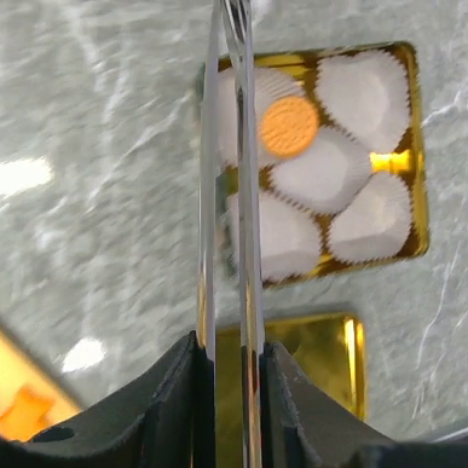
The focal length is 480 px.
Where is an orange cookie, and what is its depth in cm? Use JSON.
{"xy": [290, 120], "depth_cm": 36.7}
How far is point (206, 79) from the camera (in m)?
0.36
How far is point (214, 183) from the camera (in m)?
0.38
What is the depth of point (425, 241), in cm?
40.3
